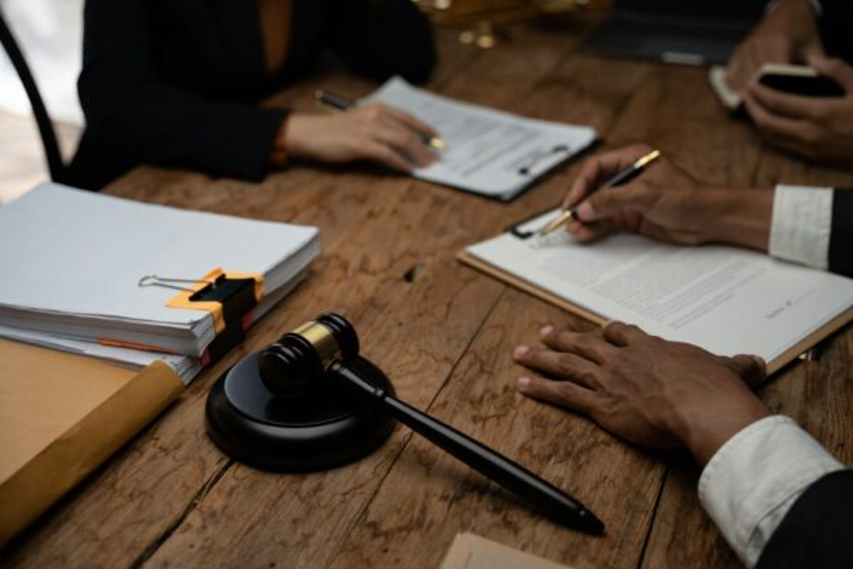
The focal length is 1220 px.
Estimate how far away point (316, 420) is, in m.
0.70
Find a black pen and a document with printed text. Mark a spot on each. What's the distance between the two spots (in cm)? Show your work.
Black pen: at (349, 104), depth: about 111.4 cm
Document with printed text: at (485, 142), depth: about 106.0 cm
Offset across the image: about 12.9 cm
Depth offset = 111.4 - 106.0 = 5.4 cm
Straight-line distance = sqrt(offset across the image^2 + depth offset^2) = sqrt(12.9^2 + 5.4^2) = 14.0 cm
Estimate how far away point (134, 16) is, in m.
1.04
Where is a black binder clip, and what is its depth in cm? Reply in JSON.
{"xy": [216, 293], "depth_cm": 76.7}
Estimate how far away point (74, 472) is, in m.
0.68
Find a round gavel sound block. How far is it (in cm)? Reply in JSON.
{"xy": [294, 420], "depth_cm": 69.9}
